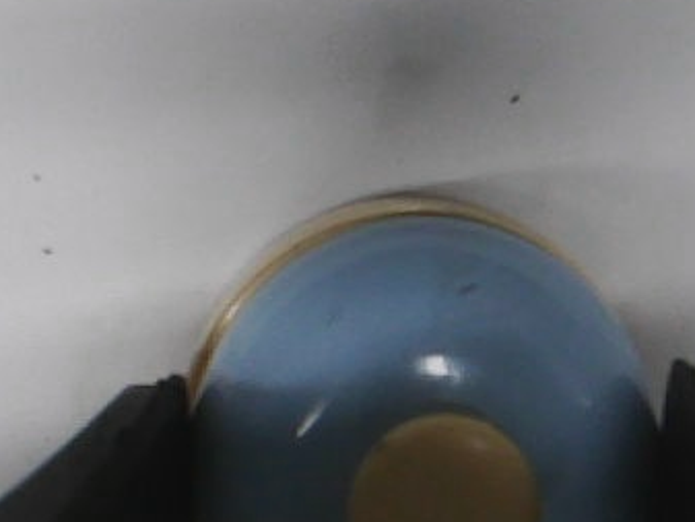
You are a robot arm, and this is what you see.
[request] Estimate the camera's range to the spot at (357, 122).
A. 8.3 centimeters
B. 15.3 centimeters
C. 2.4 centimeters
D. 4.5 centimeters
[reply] B
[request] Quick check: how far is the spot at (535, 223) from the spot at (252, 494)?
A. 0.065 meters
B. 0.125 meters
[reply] A
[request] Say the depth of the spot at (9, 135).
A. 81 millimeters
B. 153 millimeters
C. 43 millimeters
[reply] B
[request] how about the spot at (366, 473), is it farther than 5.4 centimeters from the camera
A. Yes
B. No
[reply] A
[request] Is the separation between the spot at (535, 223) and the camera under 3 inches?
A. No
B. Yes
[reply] A
